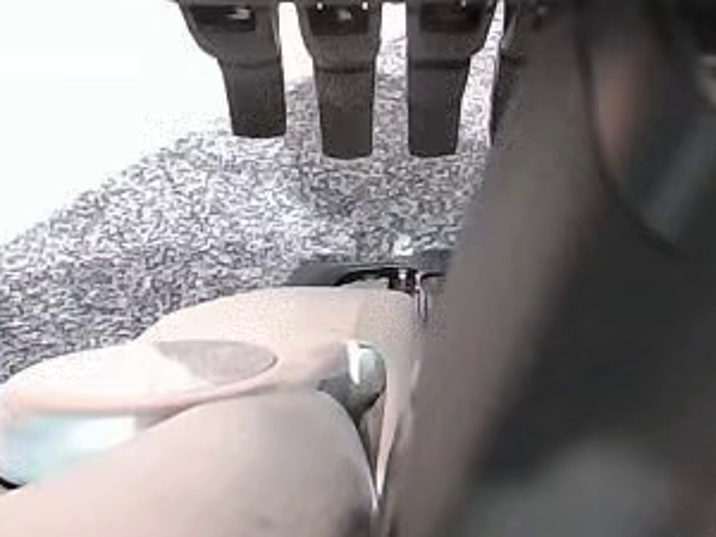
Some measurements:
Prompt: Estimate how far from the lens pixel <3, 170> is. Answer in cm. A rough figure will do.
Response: 47 cm

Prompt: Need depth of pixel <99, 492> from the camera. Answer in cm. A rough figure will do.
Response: 10 cm

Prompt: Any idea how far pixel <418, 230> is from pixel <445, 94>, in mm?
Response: 304 mm

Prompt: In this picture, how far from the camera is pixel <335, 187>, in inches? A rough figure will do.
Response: 19 in

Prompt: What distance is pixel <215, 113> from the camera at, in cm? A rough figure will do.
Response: 48 cm

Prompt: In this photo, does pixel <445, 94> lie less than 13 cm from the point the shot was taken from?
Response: nope

